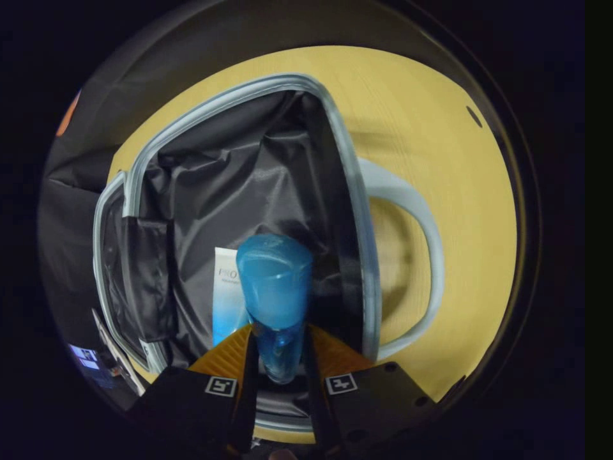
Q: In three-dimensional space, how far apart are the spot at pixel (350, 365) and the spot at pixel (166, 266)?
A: Around 9.3 inches.
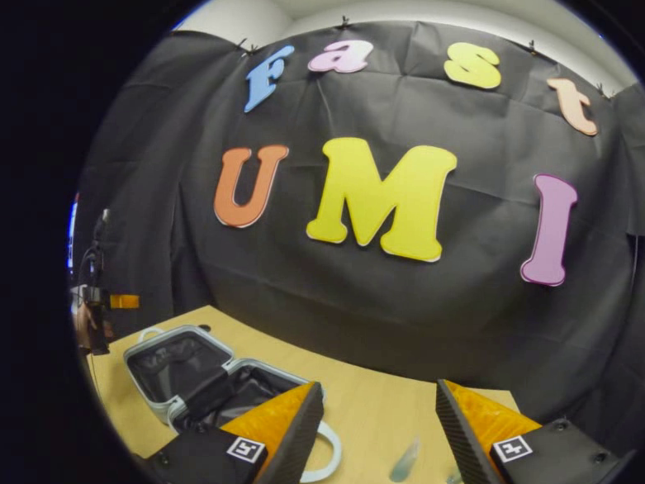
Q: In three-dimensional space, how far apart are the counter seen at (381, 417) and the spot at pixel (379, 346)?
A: Around 10.5 inches.
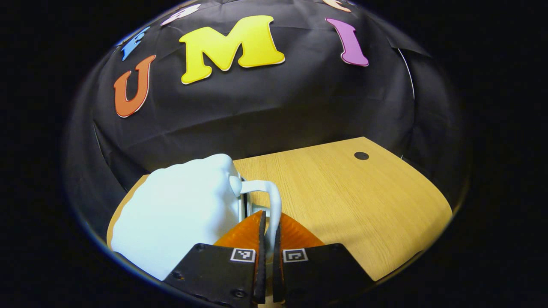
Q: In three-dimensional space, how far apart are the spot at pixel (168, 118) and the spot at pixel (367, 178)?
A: Around 25.6 inches.
